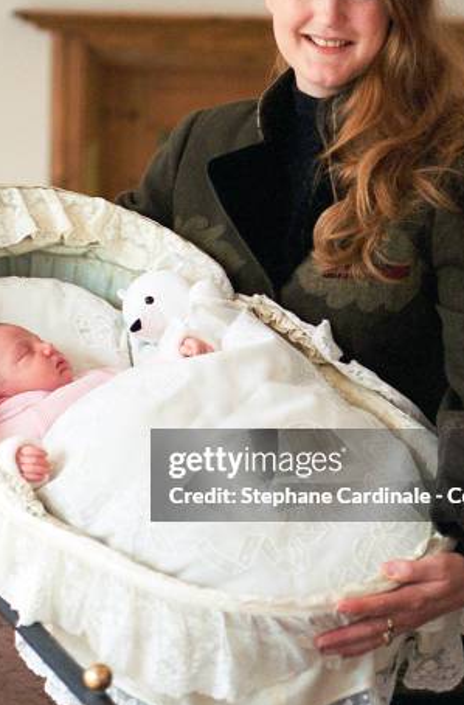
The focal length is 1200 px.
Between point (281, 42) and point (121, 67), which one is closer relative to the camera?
point (281, 42)

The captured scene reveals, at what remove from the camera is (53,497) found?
0.96m

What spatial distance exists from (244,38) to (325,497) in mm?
3757

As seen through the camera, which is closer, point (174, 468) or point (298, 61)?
point (174, 468)

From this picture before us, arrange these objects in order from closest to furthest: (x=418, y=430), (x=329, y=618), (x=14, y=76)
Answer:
1. (x=329, y=618)
2. (x=418, y=430)
3. (x=14, y=76)

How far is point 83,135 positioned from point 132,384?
3583 mm

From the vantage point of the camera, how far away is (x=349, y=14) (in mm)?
1114

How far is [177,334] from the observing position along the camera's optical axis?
3.59 ft

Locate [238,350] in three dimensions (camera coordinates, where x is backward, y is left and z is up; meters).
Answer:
(-1.03, -0.01, 0.00)

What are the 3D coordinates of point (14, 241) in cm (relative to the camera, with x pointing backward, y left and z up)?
(-132, 24, 12)

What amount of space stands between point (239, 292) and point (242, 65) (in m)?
3.54

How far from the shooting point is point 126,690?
0.88 m

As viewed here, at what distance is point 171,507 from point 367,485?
6.6 inches

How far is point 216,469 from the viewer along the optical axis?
95cm

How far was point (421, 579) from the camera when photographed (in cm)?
92

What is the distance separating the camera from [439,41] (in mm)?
1158

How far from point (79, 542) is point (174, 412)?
0.14m

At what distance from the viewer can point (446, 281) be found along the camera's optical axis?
41.5 inches

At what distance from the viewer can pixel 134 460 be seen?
94 centimetres

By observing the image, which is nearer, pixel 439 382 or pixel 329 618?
pixel 329 618

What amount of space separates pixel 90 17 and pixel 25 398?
3.46 metres

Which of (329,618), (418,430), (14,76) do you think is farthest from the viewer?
(14,76)

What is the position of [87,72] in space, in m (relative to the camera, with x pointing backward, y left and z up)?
(-4.47, 0.54, 1.05)
